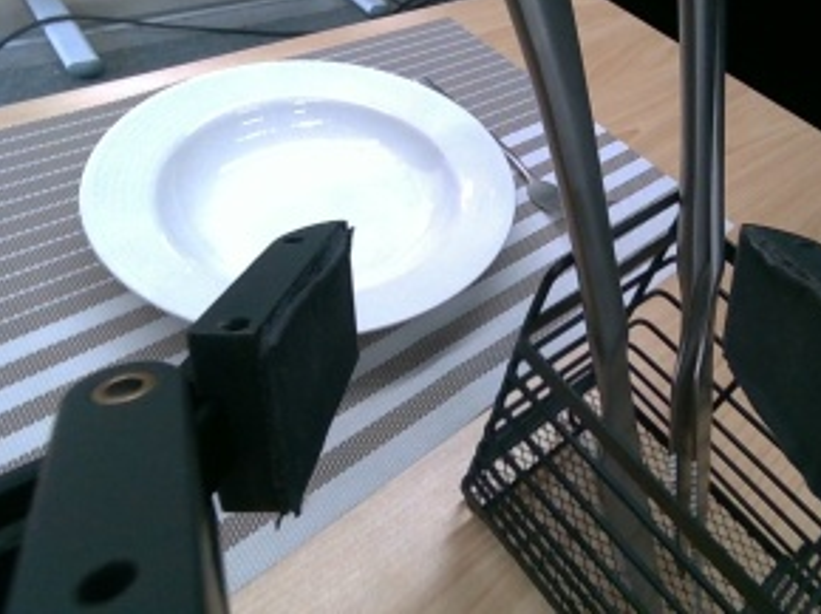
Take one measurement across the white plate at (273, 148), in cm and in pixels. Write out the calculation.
Real span ≈ 20.6 cm
Edge pixels: (84, 179), (513, 207)
Span in pixels = √((513 − 84)² + (207 − 179)²) = 430 px
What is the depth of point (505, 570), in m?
0.238
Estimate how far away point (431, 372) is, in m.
0.290
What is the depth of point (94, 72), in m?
1.339
